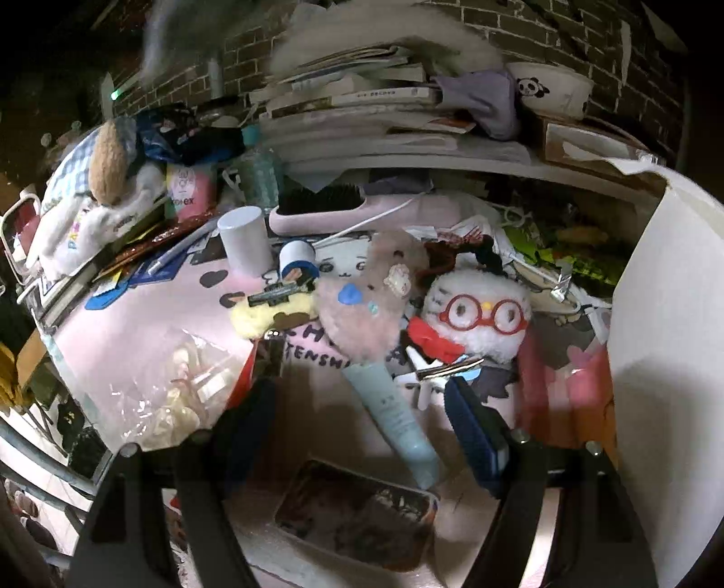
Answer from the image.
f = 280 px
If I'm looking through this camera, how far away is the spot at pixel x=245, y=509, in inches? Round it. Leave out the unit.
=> 4
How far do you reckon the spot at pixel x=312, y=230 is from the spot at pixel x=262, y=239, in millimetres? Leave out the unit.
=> 60
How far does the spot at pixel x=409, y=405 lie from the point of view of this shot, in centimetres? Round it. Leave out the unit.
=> 14
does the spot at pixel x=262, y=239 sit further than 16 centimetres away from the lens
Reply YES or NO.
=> YES.
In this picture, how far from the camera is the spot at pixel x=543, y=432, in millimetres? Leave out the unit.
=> 112
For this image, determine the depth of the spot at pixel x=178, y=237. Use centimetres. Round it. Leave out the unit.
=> 27
